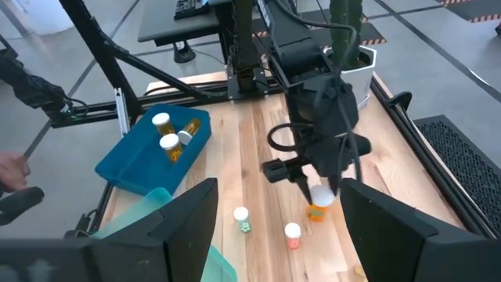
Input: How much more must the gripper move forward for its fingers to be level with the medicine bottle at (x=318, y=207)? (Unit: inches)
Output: 12.4 in
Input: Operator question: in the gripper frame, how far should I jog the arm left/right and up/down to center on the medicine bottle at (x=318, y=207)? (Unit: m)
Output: right: 0.113 m; down: 0.233 m
